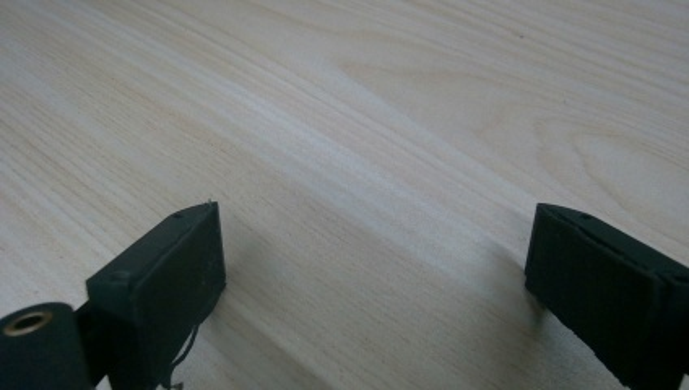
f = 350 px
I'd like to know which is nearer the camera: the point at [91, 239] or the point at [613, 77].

the point at [91, 239]

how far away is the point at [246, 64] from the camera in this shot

~0.14 m

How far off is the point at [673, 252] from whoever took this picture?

~0.11 m

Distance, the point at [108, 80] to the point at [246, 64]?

~0.05 m

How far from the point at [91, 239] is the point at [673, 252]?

~0.18 m

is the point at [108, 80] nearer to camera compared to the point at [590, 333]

nope

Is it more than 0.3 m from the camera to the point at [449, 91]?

nope

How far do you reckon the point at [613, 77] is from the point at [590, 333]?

~0.12 m

